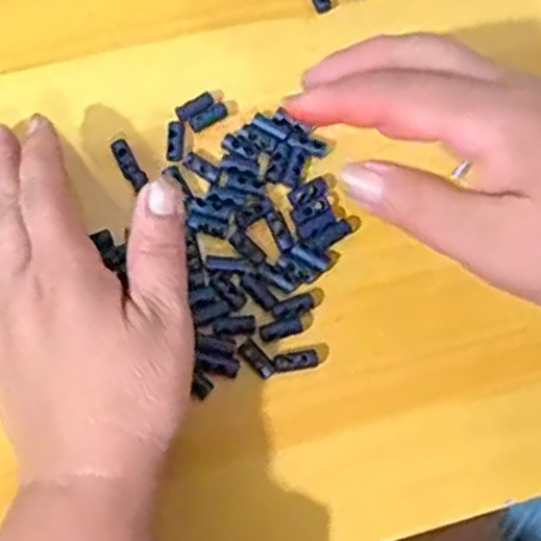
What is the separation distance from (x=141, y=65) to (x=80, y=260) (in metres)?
0.126

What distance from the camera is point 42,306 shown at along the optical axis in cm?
28.6

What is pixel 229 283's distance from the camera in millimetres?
348

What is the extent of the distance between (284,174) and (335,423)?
0.113 meters

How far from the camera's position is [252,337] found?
1.128 ft

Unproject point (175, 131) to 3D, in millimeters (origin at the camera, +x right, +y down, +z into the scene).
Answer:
(-44, -64, 361)

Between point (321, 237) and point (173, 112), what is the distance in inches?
3.59

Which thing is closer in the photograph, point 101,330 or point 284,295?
point 101,330

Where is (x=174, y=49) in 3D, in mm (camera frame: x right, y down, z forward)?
(-47, -108, 377)

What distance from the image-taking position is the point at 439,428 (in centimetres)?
34.9

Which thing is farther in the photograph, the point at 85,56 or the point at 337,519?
the point at 85,56

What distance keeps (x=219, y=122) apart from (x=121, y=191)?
0.057 meters

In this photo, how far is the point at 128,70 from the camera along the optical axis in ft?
1.219

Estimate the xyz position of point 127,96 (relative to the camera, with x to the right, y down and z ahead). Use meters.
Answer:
(-0.068, -0.083, 0.368)

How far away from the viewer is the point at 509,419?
13.69 inches

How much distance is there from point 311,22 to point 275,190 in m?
0.092

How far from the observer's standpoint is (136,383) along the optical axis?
0.275m

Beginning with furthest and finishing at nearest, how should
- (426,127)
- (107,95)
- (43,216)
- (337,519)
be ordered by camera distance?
(107,95)
(337,519)
(43,216)
(426,127)

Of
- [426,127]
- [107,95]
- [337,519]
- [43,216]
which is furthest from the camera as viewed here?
[107,95]

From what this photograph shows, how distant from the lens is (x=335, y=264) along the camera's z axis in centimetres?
36.0

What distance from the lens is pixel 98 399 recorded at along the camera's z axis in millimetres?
269

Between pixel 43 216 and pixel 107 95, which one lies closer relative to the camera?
pixel 43 216
